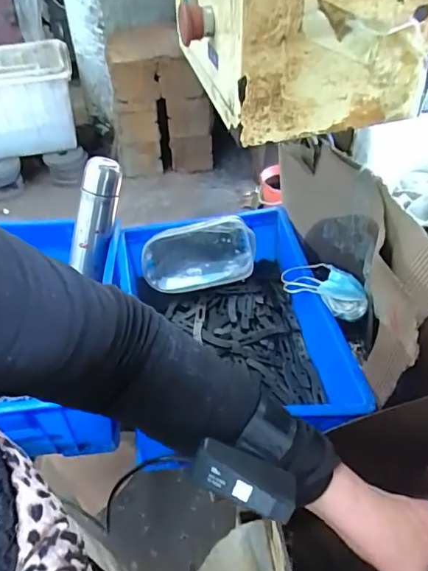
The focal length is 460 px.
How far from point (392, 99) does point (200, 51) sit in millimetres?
216

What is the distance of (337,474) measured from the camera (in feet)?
1.12

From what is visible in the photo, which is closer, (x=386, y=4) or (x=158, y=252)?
(x=386, y=4)

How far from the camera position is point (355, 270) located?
664 mm

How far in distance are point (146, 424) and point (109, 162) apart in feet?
1.67

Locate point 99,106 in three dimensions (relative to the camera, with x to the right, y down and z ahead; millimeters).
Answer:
(-555, -863, 2232)

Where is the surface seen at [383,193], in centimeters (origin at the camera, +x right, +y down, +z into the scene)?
(19.0, -10.3, 52.8)

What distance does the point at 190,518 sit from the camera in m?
1.14

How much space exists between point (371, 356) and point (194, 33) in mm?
408

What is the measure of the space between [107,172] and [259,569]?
1.916 ft

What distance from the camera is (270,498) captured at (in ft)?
0.97

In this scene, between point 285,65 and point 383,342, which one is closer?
point 285,65

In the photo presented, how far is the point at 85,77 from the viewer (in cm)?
223.1

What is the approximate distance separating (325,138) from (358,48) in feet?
0.62

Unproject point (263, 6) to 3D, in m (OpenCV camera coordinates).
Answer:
(0.039, -0.224, 0.381)

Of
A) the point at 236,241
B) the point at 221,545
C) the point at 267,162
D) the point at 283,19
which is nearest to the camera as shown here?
the point at 283,19

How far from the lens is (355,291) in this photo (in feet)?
2.13

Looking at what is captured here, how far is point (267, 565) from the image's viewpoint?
0.45 meters

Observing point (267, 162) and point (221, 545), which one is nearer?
point (221, 545)

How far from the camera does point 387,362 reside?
21.34 inches

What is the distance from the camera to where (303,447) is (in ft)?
1.10

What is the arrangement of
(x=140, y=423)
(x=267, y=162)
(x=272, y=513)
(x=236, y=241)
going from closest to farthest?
(x=272, y=513) < (x=140, y=423) < (x=236, y=241) < (x=267, y=162)

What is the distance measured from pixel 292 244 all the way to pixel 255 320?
0.15 metres
